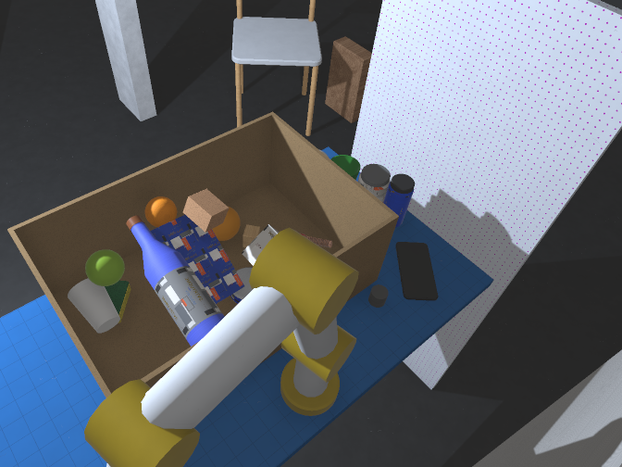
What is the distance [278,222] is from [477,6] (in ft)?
2.080

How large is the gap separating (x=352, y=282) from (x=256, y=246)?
0.512m

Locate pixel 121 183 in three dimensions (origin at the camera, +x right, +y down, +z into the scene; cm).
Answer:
(-37.4, -9.8, 95.5)

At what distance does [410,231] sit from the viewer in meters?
1.233

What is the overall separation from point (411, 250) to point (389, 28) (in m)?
0.544

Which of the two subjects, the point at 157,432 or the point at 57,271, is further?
the point at 57,271

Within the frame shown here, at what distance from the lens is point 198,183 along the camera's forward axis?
3.635 feet

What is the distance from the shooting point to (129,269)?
1.080 metres

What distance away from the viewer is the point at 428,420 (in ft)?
5.836

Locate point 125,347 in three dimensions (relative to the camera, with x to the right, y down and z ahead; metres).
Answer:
(-0.370, 0.226, 0.963)

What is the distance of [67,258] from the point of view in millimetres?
983

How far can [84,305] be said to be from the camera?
36.37 inches

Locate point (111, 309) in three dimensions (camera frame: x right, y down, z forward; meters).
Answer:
(-0.387, 0.146, 0.937)

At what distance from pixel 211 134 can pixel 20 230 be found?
1879 millimetres

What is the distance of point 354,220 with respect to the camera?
107.0 centimetres

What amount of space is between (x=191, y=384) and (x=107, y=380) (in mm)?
492

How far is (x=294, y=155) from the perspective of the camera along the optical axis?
3.719 ft

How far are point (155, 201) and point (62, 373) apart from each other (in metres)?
0.374

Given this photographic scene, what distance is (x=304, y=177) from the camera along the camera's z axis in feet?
3.767
